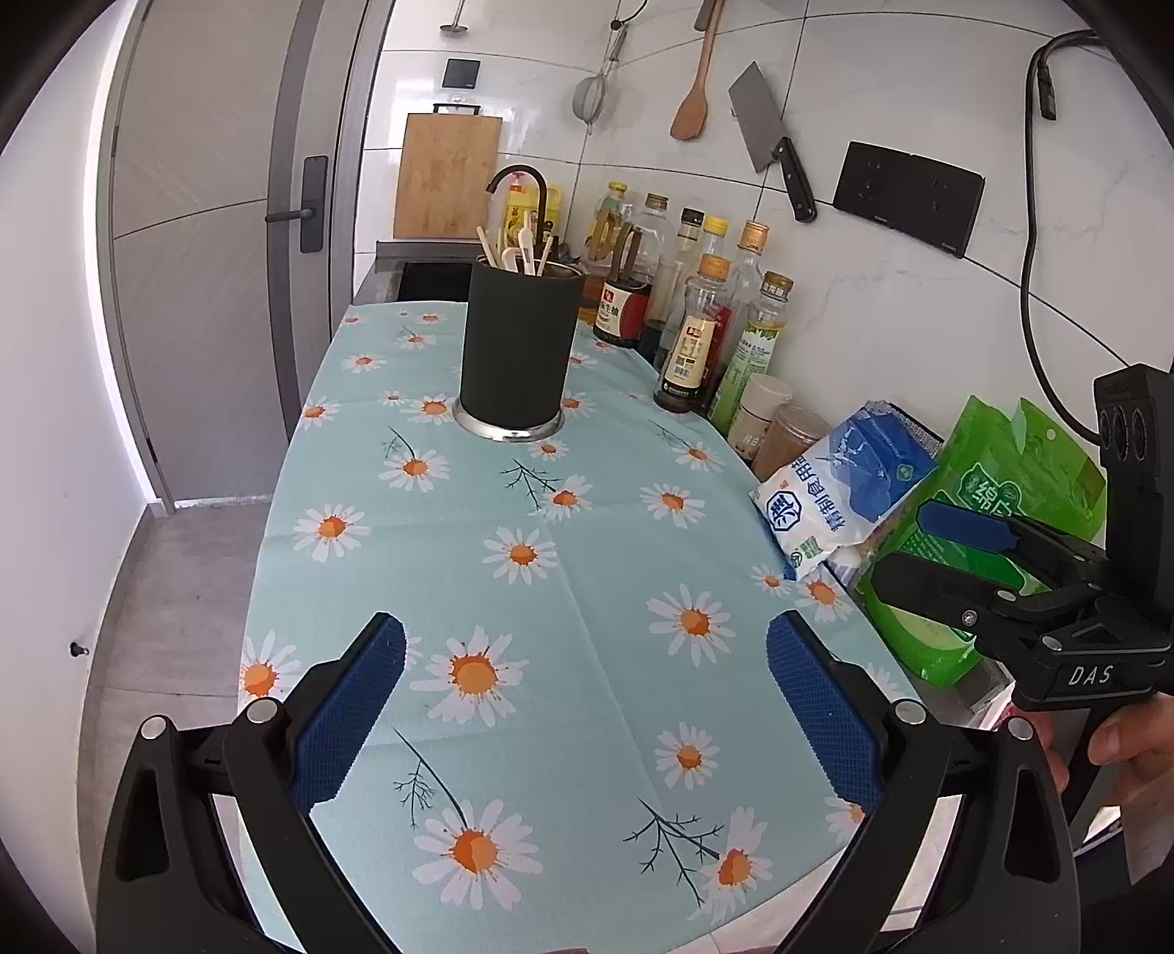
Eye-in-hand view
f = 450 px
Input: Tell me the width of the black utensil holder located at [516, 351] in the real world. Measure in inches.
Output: 3.9 inches
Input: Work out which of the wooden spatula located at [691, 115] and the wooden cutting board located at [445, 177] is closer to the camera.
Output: The wooden spatula
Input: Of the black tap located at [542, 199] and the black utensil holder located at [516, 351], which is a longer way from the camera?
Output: The black tap
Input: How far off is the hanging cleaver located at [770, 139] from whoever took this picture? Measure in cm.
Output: 41.7 centimeters
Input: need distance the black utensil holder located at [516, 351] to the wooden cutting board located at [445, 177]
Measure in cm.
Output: 93.1 centimeters
